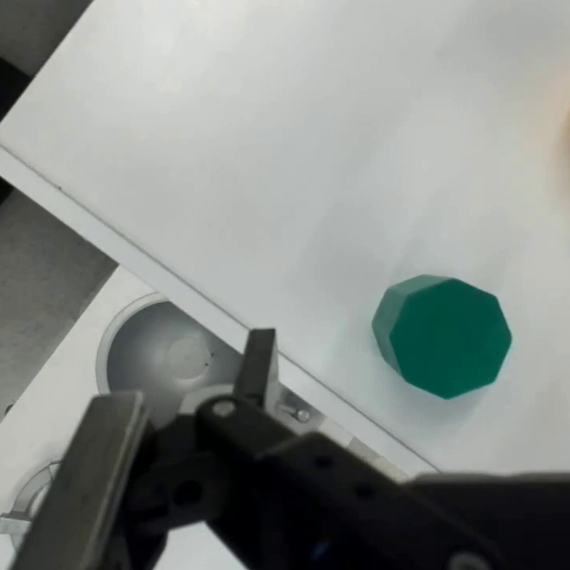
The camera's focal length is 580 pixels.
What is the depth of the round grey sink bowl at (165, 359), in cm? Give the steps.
Actual span: about 11.1 cm
Edge pixels: (108, 327), (195, 391)
Apparent span = sqrt((195 - 108)^2 + (391 - 327)^2) = 108 px
Depth = focal length * actual span / apparent span = 580 * 11.1 / 108 = 59.6 cm
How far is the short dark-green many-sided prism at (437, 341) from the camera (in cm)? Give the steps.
Actual span: about 3.7 cm
Edge pixels: (417, 387), (463, 282)
Apparent span = sqrt((463 - 417)^2 + (387 - 282)^2) = 115 px
Depth = focal length * actual span / apparent span = 580 * 3.7 / 115 = 18.7 cm
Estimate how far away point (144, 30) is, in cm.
21.9
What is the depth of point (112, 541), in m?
0.083
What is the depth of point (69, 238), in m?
1.005
